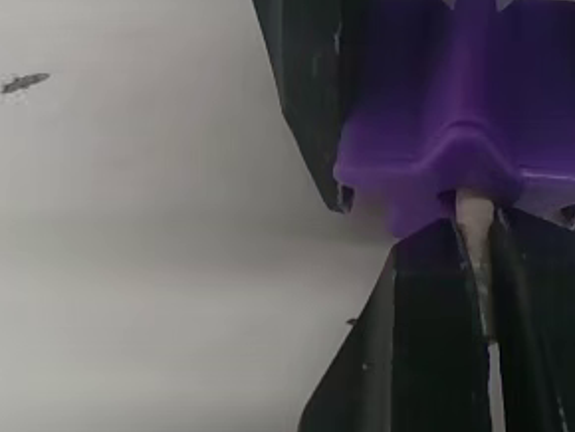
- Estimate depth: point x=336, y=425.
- 6.4 centimetres.
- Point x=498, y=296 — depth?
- 8.0 centimetres.
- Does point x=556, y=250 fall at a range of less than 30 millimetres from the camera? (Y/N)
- N.
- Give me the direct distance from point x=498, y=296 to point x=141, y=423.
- 4.8 centimetres.
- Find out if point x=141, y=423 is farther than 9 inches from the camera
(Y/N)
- N.
